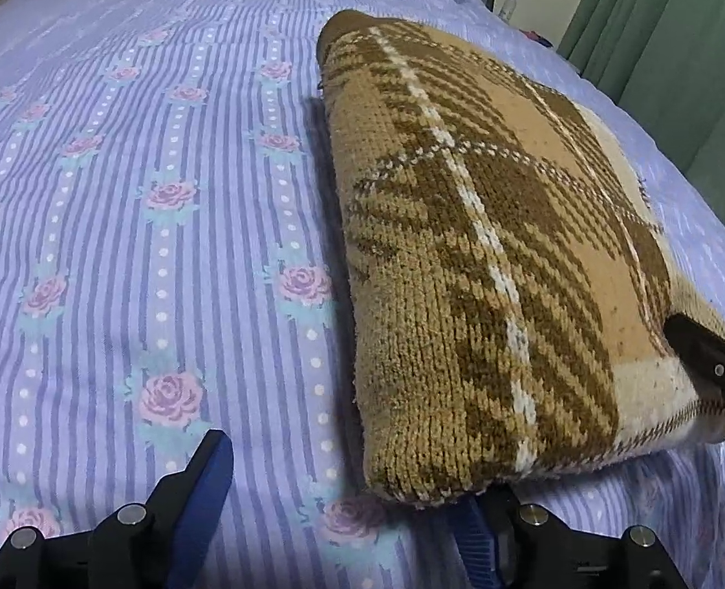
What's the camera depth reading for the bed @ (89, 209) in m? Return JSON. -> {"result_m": 0.131}
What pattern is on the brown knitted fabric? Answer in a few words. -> A plaid (checked) pattern
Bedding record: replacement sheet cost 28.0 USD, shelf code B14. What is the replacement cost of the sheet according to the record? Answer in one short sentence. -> The replacement sheet costs 28.0 USD.
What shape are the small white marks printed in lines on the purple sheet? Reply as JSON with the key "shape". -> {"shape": "round"}
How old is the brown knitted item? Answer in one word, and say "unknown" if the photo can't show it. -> Unknown
